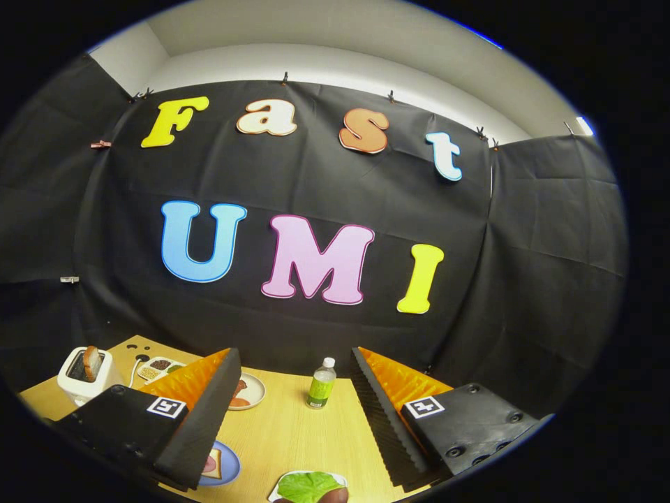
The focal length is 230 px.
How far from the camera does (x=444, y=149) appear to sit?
876 mm

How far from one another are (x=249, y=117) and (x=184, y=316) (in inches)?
38.02

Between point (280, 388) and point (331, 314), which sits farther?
point (331, 314)

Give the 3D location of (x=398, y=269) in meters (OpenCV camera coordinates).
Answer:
(0.233, 0.072, 0.817)

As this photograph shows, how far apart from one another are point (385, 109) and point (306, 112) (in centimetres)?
36.6

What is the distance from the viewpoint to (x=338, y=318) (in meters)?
0.782

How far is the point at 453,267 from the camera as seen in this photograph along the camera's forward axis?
2.832 ft

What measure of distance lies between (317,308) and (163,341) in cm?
69.5

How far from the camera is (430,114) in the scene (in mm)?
872

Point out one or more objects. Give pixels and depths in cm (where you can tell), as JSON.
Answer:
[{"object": "white toaster", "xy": [78, 377]}, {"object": "counter", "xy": [287, 433]}, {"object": "green bottle", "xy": [322, 383], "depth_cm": 50.1}, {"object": "white tray", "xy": [275, 493]}, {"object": "blue plate", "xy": [230, 467]}]

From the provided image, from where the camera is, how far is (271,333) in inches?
29.32

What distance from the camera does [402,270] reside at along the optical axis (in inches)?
32.29

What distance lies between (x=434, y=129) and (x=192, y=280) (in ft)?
4.211

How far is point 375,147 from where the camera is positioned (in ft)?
2.703

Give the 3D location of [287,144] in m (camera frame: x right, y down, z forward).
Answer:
(-0.164, -0.463, 0.763)

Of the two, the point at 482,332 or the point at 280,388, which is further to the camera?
the point at 482,332

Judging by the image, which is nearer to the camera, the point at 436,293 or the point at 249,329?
the point at 249,329

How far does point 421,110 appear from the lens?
0.865 m
